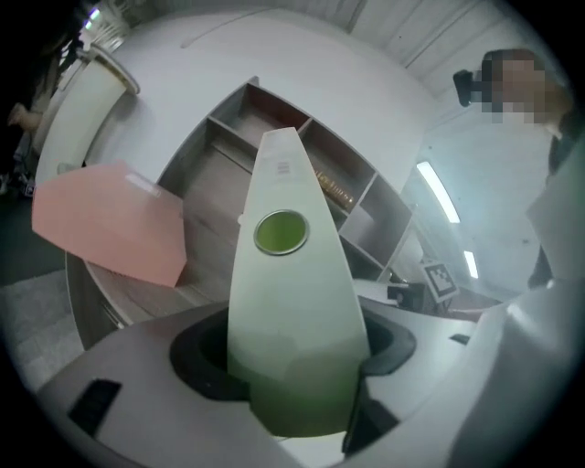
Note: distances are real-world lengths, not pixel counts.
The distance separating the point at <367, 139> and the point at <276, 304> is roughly eighty-one centimetres.
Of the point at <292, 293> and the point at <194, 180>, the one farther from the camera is the point at <194, 180>.
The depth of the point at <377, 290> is fifteen centimetres.
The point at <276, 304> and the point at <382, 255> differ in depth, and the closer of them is the point at <276, 304>.
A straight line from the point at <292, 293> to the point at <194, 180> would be sixty-three centimetres long.
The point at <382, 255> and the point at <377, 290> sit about forty-five centimetres from each other.
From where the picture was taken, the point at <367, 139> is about fifty-seven centimetres away.
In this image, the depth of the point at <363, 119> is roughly fifty-six centimetres.
